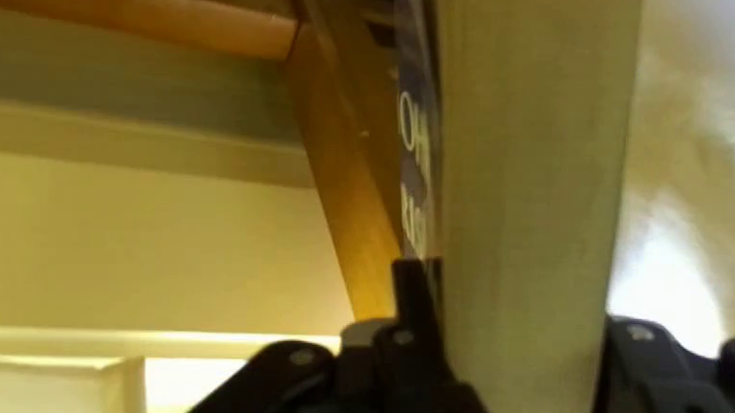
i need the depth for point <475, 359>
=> 12.5 cm
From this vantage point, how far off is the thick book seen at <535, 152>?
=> 10.7 cm
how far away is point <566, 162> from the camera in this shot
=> 10.8 cm
